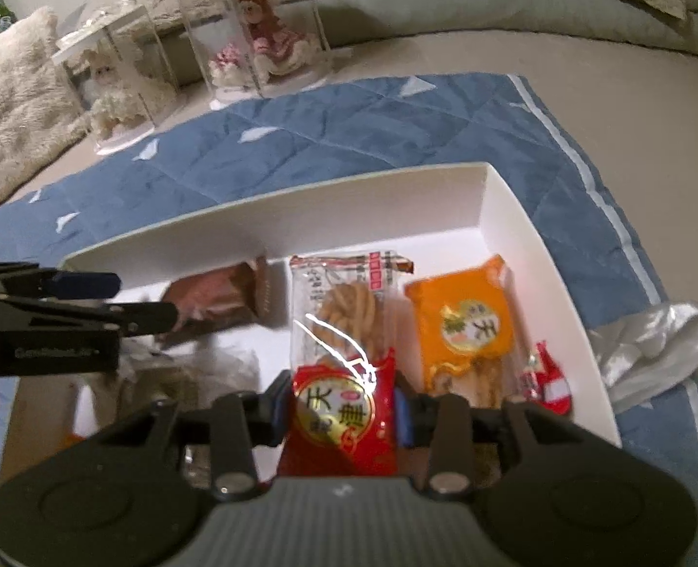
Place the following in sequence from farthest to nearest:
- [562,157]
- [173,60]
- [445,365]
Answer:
1. [173,60]
2. [562,157]
3. [445,365]

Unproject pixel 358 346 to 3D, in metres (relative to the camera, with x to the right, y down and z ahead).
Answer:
(0.004, 0.022, 0.126)

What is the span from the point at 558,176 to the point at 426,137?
0.381ft

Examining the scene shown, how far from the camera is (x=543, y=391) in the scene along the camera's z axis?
0.416 feet

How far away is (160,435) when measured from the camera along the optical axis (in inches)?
2.65

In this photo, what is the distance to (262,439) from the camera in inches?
3.68

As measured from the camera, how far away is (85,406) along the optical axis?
0.633 ft

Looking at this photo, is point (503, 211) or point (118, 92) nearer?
point (503, 211)

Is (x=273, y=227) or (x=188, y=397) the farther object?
(x=273, y=227)

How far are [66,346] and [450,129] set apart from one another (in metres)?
0.32

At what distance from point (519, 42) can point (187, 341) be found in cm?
66.5

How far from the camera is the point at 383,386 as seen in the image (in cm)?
11.8

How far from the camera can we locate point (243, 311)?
0.20 meters

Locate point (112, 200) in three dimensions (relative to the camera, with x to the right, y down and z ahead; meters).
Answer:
(-0.260, -0.094, 0.330)

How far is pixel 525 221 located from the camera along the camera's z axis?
163 mm

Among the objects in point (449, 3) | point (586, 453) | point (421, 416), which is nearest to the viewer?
point (586, 453)

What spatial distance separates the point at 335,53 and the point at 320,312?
0.55 m

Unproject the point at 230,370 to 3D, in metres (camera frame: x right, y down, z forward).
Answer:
(-0.065, 0.047, 0.187)

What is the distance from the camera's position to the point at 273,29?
38.8cm

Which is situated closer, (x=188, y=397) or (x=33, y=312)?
(x=33, y=312)

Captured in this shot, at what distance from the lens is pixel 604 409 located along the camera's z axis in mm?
103

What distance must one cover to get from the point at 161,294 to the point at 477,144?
0.904 feet

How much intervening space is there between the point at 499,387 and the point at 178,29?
29.63 inches
